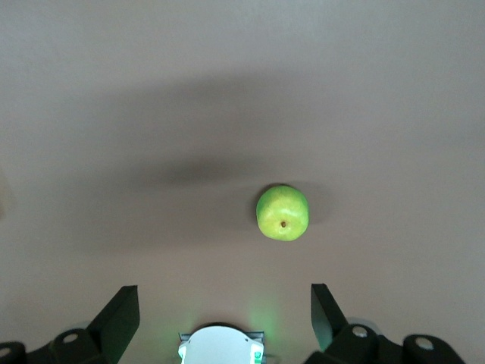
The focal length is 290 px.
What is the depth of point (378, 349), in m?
0.098
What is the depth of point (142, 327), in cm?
64.5
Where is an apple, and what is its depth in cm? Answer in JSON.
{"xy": [282, 208], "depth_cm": 42.3}
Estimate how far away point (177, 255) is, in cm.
54.6
